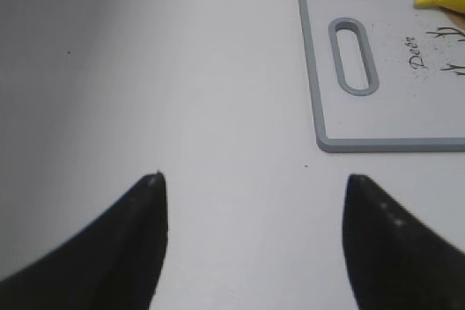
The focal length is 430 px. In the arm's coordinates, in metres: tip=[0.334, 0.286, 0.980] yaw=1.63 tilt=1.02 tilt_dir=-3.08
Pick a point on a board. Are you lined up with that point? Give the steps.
Board: pixel (323, 70)
Going straight down, the gripper lands: below the picture
Error right in the picture: about 0.073 m
Error up in the picture: about 0.242 m
Picture right, in the arm's axes = (cos(yaw), sin(yaw)) = (cos(1.63), sin(1.63)) = (-0.059, 0.998)
Picture up, in the arm's axes = (-sin(yaw), cos(yaw)) = (-0.998, -0.059)
Move = error right * picture right + error up * picture up = 0.073 * (-0.059, 0.998) + 0.242 * (-0.998, -0.059) = (-0.246, 0.059) m
Target = tip + move = (0.334, 0.286) + (-0.246, 0.059) = (0.088, 0.345) m
Distance to move = sqrt((-0.246)^2 + 0.059^2) = 0.253 m
Lined up (within 0.02 m)? 0.253 >= 0.02, so no
